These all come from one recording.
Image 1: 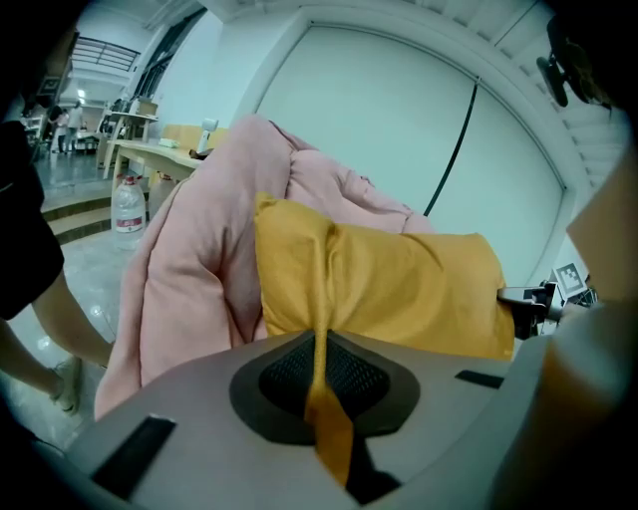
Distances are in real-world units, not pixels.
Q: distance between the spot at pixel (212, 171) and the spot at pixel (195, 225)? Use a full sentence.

distance from the spot at pixel (212, 171) to the spot at pixel (195, 225) is roughly 7.1 cm

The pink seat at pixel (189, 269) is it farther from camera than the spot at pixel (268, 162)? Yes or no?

no

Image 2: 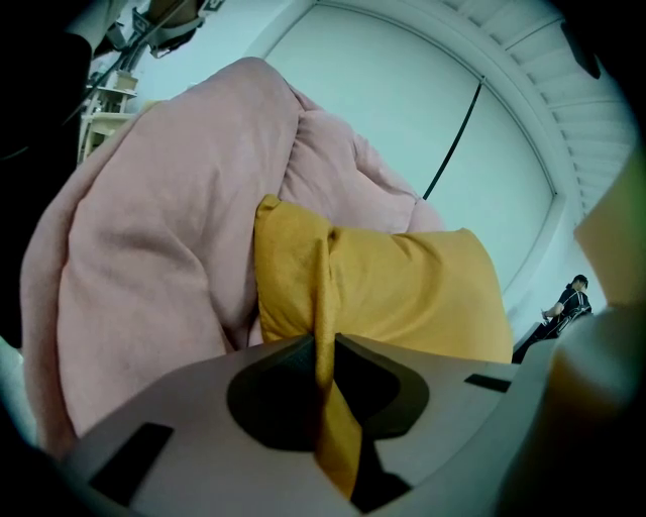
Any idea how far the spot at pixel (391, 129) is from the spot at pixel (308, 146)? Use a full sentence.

The Euclidean distance from the spot at pixel (391, 129) to the spot at pixel (308, 146) measures 115.3 cm.

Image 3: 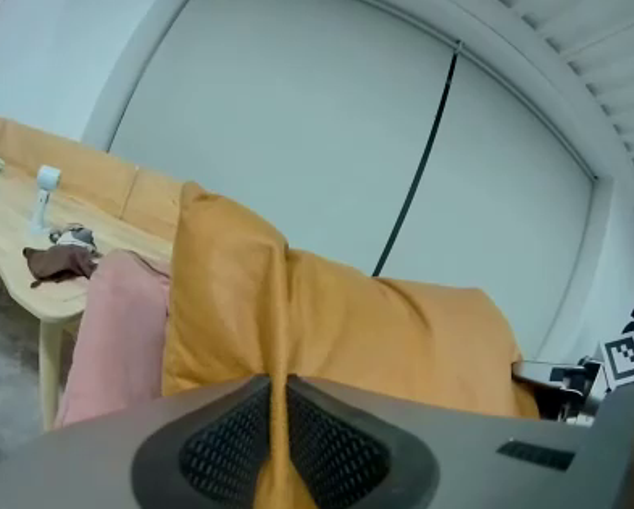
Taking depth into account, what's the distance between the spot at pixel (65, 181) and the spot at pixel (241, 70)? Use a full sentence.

distance from the spot at pixel (65, 181) to the spot at pixel (241, 70) is roughly 113.2 cm

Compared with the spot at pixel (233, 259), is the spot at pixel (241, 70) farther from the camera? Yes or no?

yes

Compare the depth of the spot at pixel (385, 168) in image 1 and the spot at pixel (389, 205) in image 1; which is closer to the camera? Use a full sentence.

Depth-wise, of the spot at pixel (385, 168) in image 1 and the spot at pixel (389, 205) in image 1, the nearer is the spot at pixel (389, 205) in image 1.

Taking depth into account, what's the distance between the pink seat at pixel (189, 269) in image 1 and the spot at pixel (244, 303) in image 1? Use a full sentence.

The vector from the pink seat at pixel (189, 269) in image 1 to the spot at pixel (244, 303) in image 1 has a length of 9.1 cm.

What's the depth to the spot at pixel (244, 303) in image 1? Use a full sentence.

The spot at pixel (244, 303) in image 1 is at a depth of 18.4 cm.

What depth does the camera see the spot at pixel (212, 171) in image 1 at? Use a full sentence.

In camera coordinates, the spot at pixel (212, 171) in image 1 has a depth of 13.8 cm.

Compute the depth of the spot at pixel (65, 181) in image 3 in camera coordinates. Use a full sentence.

The range from the camera to the spot at pixel (65, 181) in image 3 is 80.4 cm.

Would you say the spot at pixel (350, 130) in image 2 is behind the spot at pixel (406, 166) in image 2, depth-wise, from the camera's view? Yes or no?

no

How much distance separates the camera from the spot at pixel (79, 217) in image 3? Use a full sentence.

Measured from the camera, the spot at pixel (79, 217) in image 3 is 66.4 cm away.

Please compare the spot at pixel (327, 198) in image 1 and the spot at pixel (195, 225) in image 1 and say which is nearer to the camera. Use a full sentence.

The nearer to the camera, of the spot at pixel (327, 198) in image 1 and the spot at pixel (195, 225) in image 1, is the spot at pixel (195, 225) in image 1.

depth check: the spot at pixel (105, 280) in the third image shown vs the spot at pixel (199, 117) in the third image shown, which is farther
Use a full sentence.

Of the spot at pixel (105, 280) in the third image shown and the spot at pixel (199, 117) in the third image shown, the one sitting further away is the spot at pixel (199, 117) in the third image shown.

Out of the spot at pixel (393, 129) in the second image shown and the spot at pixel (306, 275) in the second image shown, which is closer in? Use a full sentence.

Between the spot at pixel (393, 129) in the second image shown and the spot at pixel (306, 275) in the second image shown, the one more in the foreground is the spot at pixel (306, 275) in the second image shown.

